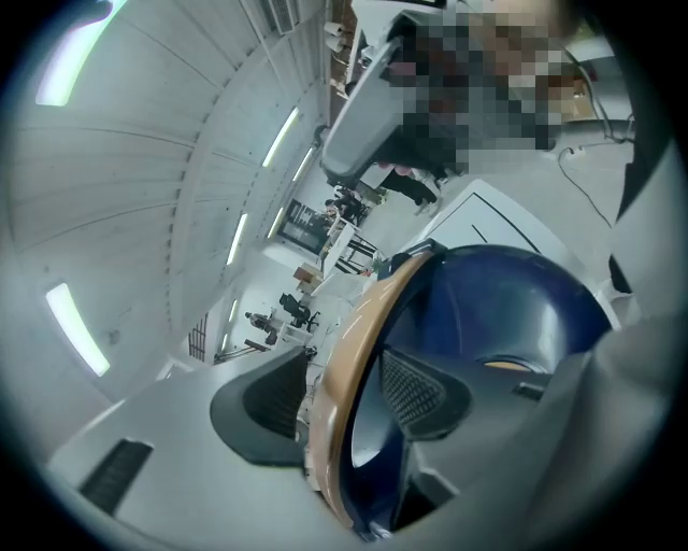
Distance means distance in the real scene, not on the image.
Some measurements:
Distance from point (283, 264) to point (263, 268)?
The distance is about 2.1 ft.
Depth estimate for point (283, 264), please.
It's about 16.0 ft away.
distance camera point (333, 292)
The depth is 4.6 ft.
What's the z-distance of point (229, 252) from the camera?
It's about 9.6 ft away.
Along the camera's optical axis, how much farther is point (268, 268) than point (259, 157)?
Around 6.8 ft deeper.
